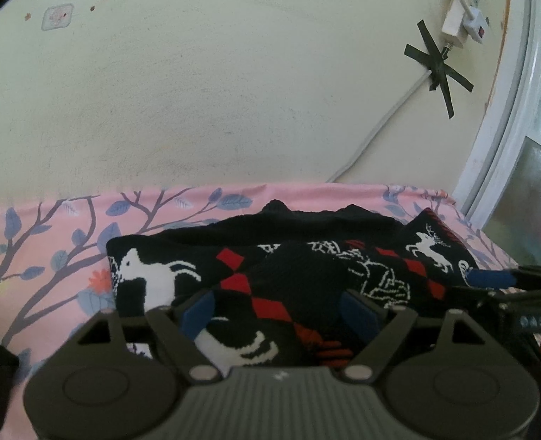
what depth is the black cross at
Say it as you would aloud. Twenty-nine centimetres.
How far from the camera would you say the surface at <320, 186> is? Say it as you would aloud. Thirty-four centimetres.
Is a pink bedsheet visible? Yes.
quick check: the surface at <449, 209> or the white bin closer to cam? No white bin visible.
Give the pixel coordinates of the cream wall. <221, 96>
